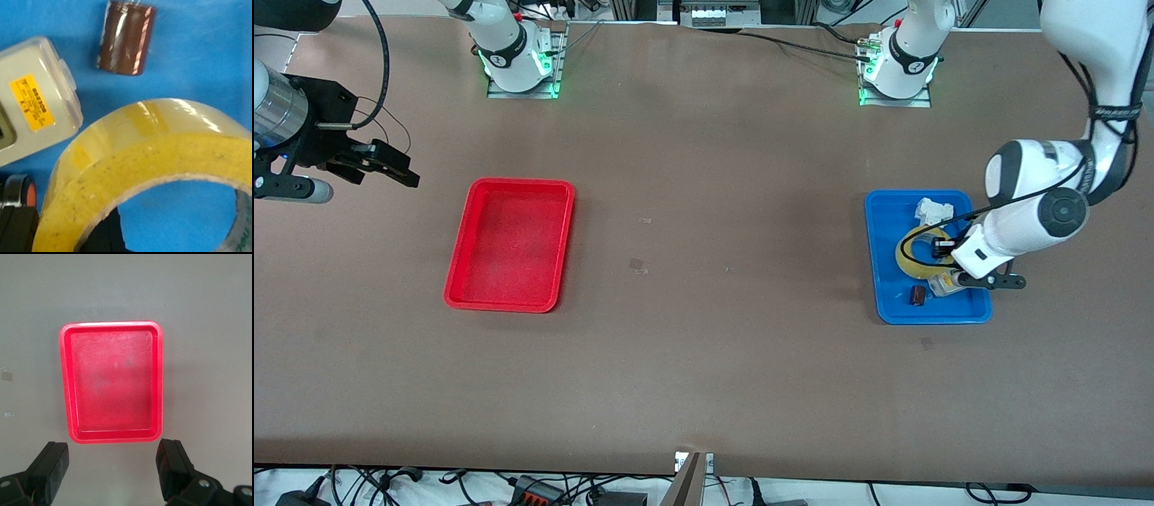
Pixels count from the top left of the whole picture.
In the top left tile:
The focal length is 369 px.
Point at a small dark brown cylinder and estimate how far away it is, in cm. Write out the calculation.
Location: (124, 38)
Edges: (119, 74), (132, 0)
Apparent size = sqrt((132 - 119)^2 + (74 - 0)^2) = 75 px
True size: about 4.4 cm
Depth = focal length * true size / apparent size = 369 * 4.4 / 75 = 21.6 cm
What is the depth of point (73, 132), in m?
0.21
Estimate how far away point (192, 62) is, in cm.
24.2
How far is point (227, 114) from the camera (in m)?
0.25
